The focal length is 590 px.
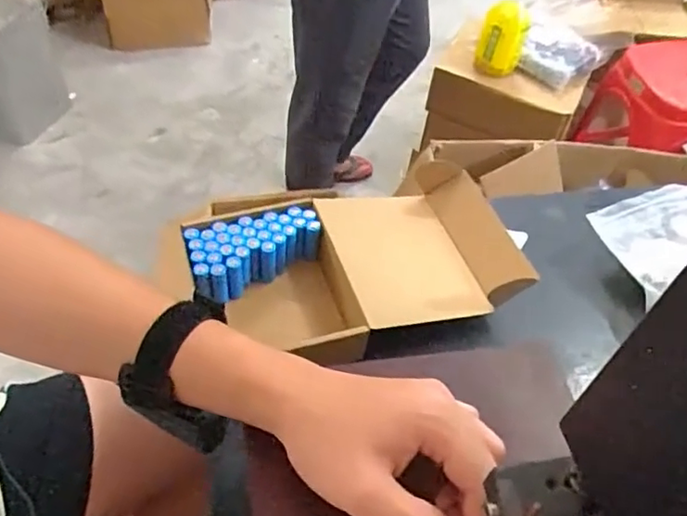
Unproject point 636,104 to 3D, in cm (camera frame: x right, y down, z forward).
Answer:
(69.2, -36.2, 139.1)

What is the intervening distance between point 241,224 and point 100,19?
6.133 feet

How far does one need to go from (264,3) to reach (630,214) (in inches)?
73.50

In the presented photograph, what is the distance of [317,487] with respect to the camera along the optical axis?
0.992ft

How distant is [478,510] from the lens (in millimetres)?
296

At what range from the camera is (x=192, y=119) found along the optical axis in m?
1.83

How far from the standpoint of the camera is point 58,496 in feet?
1.77

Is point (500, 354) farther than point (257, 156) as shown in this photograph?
No

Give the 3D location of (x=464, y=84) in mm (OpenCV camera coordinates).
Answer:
(305, -434, 1480)

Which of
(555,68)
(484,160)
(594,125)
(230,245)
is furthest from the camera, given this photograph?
(594,125)

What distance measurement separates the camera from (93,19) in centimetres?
207.5

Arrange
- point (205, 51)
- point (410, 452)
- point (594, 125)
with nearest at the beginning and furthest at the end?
point (410, 452), point (594, 125), point (205, 51)

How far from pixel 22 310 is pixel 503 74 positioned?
1.39m

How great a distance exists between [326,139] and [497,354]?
0.95 m

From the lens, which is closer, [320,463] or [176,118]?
[320,463]

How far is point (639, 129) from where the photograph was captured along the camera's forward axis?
4.778 ft

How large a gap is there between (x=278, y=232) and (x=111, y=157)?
133.8 centimetres

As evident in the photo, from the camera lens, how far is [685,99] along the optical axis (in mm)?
1418

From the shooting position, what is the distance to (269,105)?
190.0cm

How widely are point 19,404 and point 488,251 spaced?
0.48 metres

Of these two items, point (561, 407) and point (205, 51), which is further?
point (205, 51)

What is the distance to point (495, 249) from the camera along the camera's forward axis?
57.1cm

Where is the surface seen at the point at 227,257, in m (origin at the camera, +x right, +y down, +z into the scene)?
(-0.107, 0.000, 0.542)
